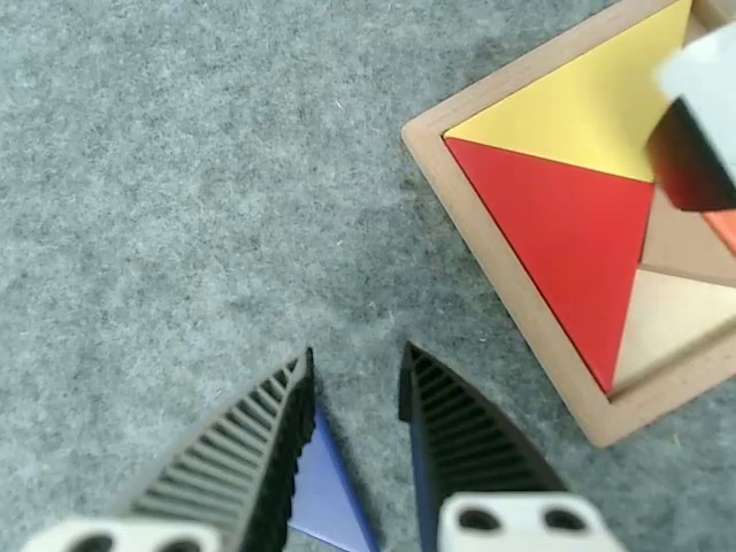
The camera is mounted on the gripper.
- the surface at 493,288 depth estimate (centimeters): 18
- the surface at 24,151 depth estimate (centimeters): 21
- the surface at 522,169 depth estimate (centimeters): 18
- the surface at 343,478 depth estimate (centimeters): 17
